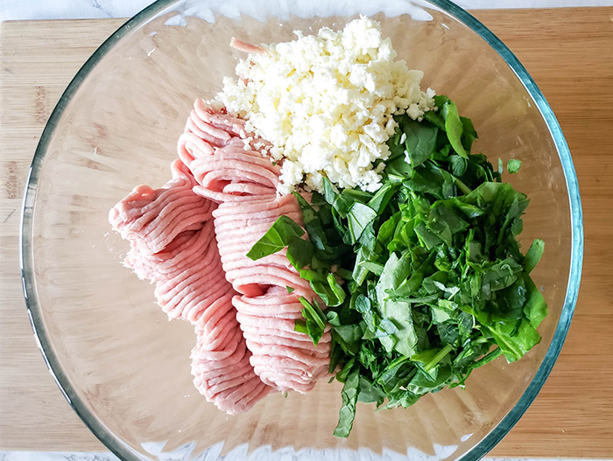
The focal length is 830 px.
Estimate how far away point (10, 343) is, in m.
0.492
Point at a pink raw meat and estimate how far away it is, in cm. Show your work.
Pixel: (241, 231)
Endpoints: (199, 100), (301, 391)
Apparent size = sqrt((301 - 199)**2 + (391 - 100)**2) = 308 px
True size ~ 15.4 cm
Depth = focal length * true size / apparent size = 830 * 15.4 / 308 = 41.5 cm
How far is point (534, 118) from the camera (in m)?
0.436
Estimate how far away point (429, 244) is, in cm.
38.6
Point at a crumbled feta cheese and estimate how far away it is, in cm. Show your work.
Pixel: (327, 104)
Endpoints: (228, 111), (433, 94)
Apparent size = sqrt((433 - 228)**2 + (111 - 94)**2) = 206 px
True size ~ 9.9 cm
Depth = focal length * true size / apparent size = 830 * 9.9 / 206 = 39.9 cm
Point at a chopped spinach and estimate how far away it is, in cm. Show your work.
Pixel: (416, 267)
Endpoints: (348, 435), (463, 117)
Apparent size = sqrt((463 - 348)**2 + (435 - 117)**2) = 338 px
True size ~ 16.4 cm
Depth = focal length * true size / apparent size = 830 * 16.4 / 338 = 40.3 cm
